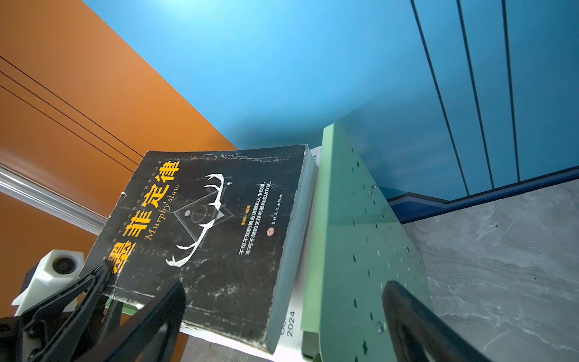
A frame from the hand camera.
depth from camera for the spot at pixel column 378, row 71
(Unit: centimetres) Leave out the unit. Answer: 27.6
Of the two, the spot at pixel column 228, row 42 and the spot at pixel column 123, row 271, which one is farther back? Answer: spot at pixel column 228, row 42
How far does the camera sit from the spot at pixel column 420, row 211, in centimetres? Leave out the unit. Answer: 45.0
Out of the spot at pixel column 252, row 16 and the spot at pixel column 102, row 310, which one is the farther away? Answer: spot at pixel column 252, row 16
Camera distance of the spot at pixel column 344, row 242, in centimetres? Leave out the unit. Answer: 15.5
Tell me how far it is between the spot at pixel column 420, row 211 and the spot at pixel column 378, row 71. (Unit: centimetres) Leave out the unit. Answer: 32.3
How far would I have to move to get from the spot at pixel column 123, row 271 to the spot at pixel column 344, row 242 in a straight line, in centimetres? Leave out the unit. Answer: 18.8
